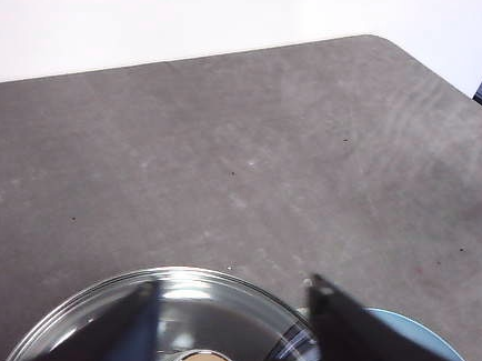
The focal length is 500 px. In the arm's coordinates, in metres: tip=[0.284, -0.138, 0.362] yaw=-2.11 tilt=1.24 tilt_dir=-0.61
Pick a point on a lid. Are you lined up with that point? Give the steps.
Lid: pixel (196, 312)
Spot straight below the gripper: below the image
Offset right in the image ≈ 0.012 m
Offset up in the image ≈ 0.162 m
Image right, in the arm's axes = (cos(yaw), sin(yaw)) = (cos(-2.11), sin(-2.11)) = (-0.513, -0.858)
Image up, in the arm's axes = (-sin(yaw), cos(yaw)) = (0.858, -0.513)
Move = offset right × image right + offset up × image up = 0.012 × (-0.513, -0.858) + 0.162 × (0.858, -0.513) = (0.133, -0.093) m
Goal = tip + move = (0.284, -0.138) + (0.133, -0.093) = (0.417, -0.231) m
Length of the move = √(0.133² + (-0.093)²) = 0.162 m
Lined up (within 0.02 m)? 0.162 ≥ 0.02, so no
